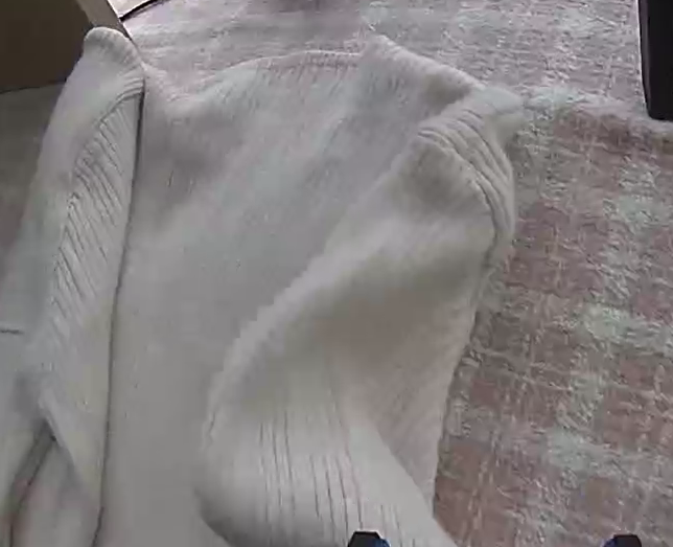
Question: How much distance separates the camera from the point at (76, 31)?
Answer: Along the camera's viewing axis, the point at (76, 31) is 349 mm out.

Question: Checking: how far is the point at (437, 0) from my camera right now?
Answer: The depth at the point at (437, 0) is 262 mm.

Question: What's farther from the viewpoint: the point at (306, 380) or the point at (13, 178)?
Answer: From the camera's viewpoint, the farther of the point at (306, 380) and the point at (13, 178) is the point at (13, 178).

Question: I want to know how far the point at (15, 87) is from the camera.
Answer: The point at (15, 87) has a depth from the camera of 441 mm.

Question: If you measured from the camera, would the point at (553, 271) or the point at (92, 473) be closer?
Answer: Comparing the point at (553, 271) with the point at (92, 473), the nearer to the camera is the point at (553, 271).

